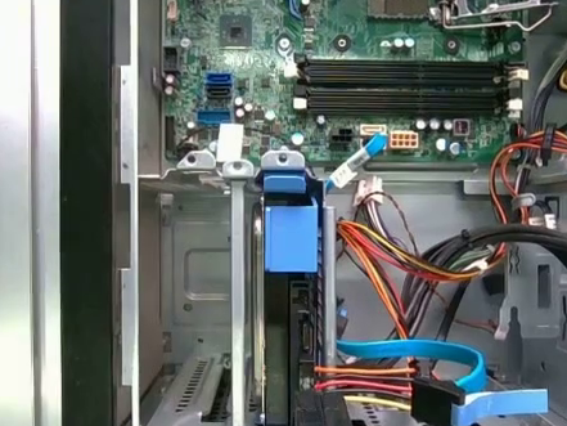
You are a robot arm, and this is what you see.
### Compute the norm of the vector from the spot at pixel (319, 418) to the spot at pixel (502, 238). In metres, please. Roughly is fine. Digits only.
0.20

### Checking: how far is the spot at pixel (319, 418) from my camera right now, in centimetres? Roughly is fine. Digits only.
14

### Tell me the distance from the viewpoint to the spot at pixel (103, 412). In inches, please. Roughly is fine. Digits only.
7

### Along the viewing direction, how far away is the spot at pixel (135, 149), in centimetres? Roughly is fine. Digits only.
19

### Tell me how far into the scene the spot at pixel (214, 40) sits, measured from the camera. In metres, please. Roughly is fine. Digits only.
0.34

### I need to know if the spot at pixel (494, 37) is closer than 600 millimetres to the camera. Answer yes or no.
Yes

